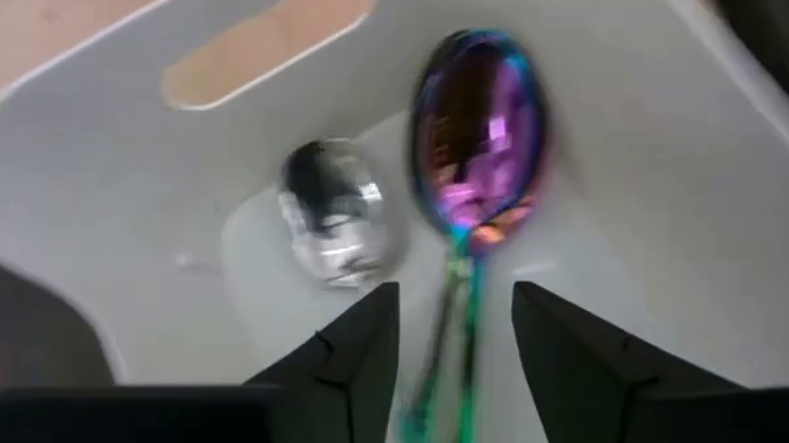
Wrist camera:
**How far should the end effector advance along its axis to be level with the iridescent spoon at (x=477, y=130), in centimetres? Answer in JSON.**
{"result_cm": 3.2}

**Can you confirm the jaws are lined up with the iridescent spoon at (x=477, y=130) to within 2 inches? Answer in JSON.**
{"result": true}

